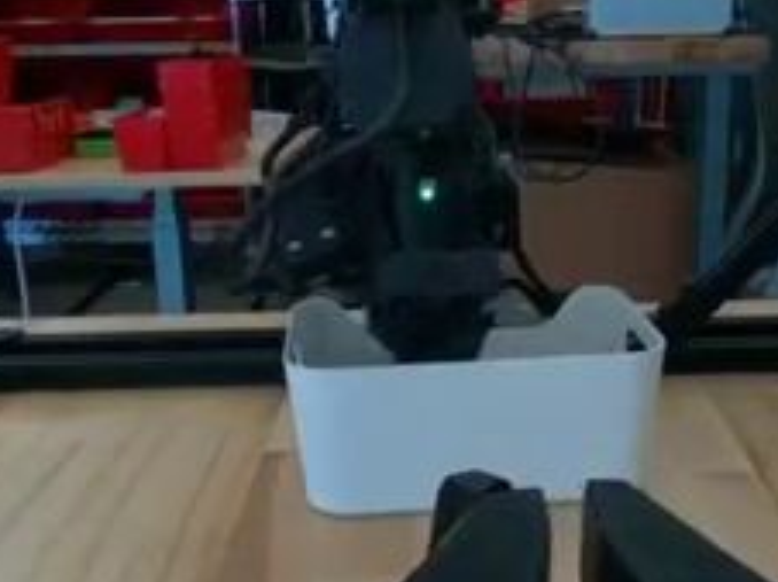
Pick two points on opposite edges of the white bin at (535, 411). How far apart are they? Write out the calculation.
Actual size ≈ 18.1 cm
Edges: (293, 410), (654, 392)
Apparent size = √((654 − 293)² + (410 − 392)²) = 361 px
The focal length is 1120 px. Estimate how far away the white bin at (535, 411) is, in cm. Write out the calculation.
Distance from the camera = focal length × actual size / apparent size = 1120 × 18.1 / 361 = 56.2 cm
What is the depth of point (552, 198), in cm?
252.5
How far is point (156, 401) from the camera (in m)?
0.741
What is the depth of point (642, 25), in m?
2.458
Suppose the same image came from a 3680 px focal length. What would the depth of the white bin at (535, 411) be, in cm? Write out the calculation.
Distance from the camera = focal length × actual size / apparent size = 3680 × 18.1 / 361 = 184.5 cm
